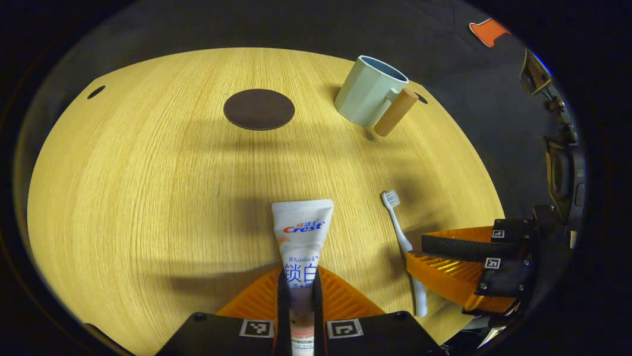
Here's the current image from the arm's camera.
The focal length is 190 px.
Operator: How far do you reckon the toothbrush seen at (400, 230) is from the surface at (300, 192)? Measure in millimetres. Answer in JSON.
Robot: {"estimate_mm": 128}
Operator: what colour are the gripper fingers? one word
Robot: Orange
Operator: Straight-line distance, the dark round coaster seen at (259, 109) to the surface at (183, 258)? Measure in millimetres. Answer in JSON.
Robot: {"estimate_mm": 223}
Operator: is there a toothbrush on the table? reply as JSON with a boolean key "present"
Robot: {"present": true}
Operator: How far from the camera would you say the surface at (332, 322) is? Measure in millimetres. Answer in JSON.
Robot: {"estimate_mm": 65}
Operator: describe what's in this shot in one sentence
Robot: A gripper with orange fingers holds a Crest toothpaste tube over a light wooden table with a mug, a dark round coaster and a toothbrush, while a second gripper is at the toothbrush on the right.
